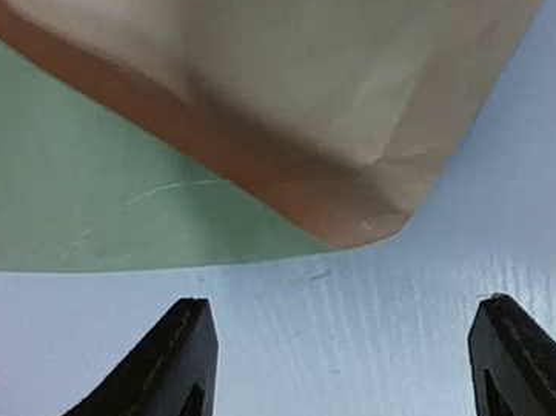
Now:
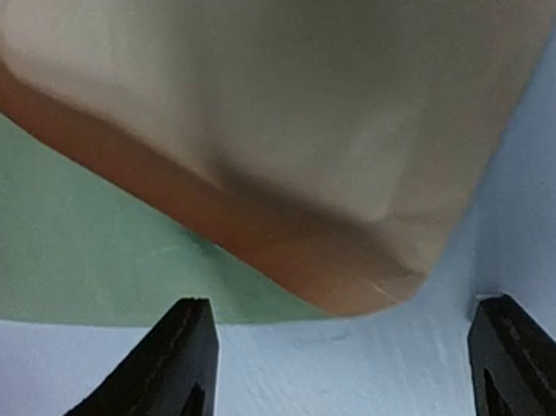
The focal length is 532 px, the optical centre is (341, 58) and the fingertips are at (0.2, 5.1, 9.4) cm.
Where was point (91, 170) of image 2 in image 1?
[96, 107]
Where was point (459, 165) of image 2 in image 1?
[450, 118]
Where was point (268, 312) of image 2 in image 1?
[257, 248]
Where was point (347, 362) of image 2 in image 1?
[323, 303]
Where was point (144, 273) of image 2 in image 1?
[132, 213]
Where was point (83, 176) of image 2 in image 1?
[87, 109]
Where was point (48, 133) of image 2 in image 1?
[51, 68]
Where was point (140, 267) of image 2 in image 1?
[131, 207]
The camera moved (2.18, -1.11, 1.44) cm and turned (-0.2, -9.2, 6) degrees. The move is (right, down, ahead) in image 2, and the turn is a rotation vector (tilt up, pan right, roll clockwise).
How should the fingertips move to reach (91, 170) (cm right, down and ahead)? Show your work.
Match in image 1: (96, 107)
Lens distortion: large, but it has little effect on this depth
With the camera's turn undone = (96, 107) rotated by (0.2, 9.2, -6) degrees = (199, 122)
Disparity in x = 199 − 91 = 108 px
Pixels from centre = 199 − 341 = -142 px
Depth = (focal length × move right − pixels from centre × move ahead) / disparity = (532 × 2.18 − (-142) × 1.44) / 108 = (1159.76 − (-204.48)) / 108 = 1364.24 / 108 = 12.6 cm
Right of the camera ≈ -6.5 cm
Down from the camera ≈ 2.9 cm
Offset = (right, down, depth) − fingertips = (-6.5, 2.9, 12.6) − (0.2, 5.1, 9.4) = (-6.7, -2.2, 3.2) cm
Between the fingers? no
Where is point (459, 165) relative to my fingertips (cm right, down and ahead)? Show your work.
Match in image 1: (450, 118)
Lens distortion: small
With the camera's turn undone = (450, 118) rotated by (0.2, 9.2, -6) degrees = (549, 102)
Disparity in x = 549 − 459 = 90 px
Pixels from centre = 549 − 341 = 208 px
Depth = (focal length × move right − pixels from centre × move ahead) / disparity = (532 × 2.18 − 208 × 1.44) / 90 = (1159.76 − 299.52) / 90 = 860.24 / 90 = 9.6 cm
Right of the camera = (x − centre x) × depth / focal length = (459 − 341) × 9.6 / 532 = 2.1 cm
Down from the camera = (y − centre y) × depth / focal length = (165 − 58) × 9.6 / 532 = 1.9 cm
Offset = (right, down, depth) − fingertips = (2.1, 1.9, 9.6) − (0.2, 5.1, 9.4) = (1.9, -3.2, 0.2) cm
Between the fingers? no
